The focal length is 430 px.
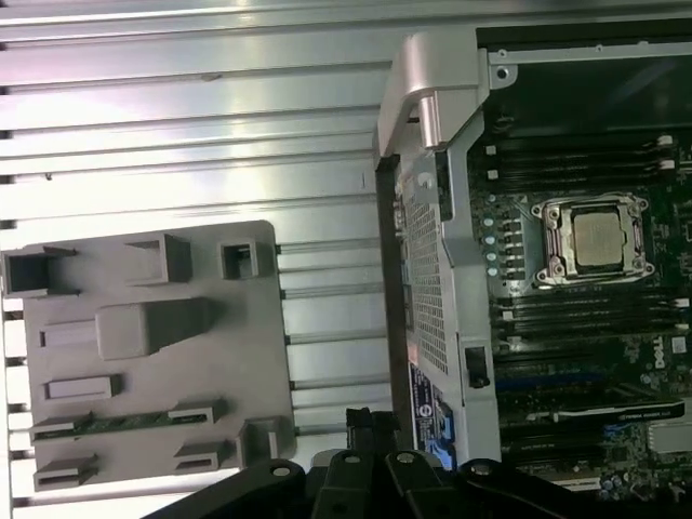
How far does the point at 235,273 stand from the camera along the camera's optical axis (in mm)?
350

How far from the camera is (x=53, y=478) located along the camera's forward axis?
0.34 m

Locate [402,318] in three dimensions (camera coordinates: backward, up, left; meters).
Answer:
(-0.357, -0.044, -0.049)

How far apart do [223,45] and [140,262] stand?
206 millimetres

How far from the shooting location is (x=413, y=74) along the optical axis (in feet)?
0.70

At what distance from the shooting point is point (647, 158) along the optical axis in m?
0.36

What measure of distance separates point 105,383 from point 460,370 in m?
0.29

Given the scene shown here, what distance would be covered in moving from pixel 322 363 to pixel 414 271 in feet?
0.41

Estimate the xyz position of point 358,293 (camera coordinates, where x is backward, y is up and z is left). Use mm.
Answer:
(-376, -24, -12)

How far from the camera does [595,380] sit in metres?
0.34

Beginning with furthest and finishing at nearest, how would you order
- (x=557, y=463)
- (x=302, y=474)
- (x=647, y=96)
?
(x=557, y=463) > (x=647, y=96) > (x=302, y=474)

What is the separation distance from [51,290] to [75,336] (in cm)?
4.6

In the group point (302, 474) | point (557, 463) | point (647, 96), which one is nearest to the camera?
point (302, 474)

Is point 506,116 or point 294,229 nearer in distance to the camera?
point 506,116

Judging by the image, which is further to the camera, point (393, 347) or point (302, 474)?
point (393, 347)

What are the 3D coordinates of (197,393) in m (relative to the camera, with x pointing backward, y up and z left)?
(-0.362, -0.108, 0.125)

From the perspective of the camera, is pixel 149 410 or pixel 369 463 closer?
pixel 369 463

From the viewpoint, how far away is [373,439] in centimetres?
14.0

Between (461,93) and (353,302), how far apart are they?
8.13 inches

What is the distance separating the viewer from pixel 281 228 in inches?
14.82

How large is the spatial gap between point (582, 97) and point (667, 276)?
0.617ft

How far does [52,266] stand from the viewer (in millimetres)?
364

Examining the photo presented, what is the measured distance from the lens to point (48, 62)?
378mm
